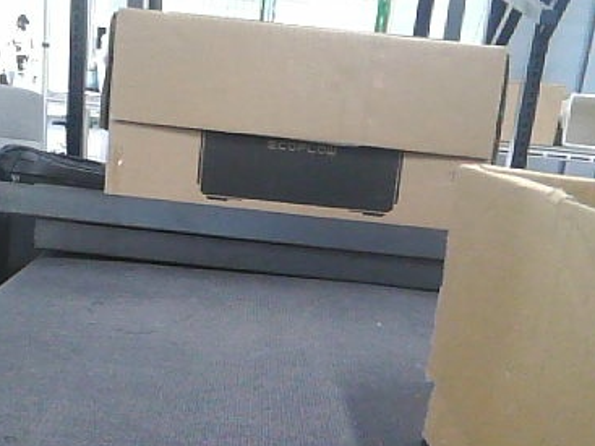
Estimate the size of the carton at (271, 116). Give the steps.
True size ≈ 49.8 cm
Endpoints: (109, 101), (496, 139)
Size in pixels = √((496 − 109)² + (139 − 101)²) = 389 px
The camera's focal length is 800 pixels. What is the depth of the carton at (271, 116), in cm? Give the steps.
Distance = focal length × true size ÷ size in pixels = 800 × 49.8 ÷ 389 = 102.4 cm
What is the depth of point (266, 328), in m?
0.82
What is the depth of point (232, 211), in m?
1.02
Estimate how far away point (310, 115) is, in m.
1.01
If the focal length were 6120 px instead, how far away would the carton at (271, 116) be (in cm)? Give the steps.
Distance = focal length × true size ÷ size in pixels = 6120 × 49.8 ÷ 389 = 783.5 cm
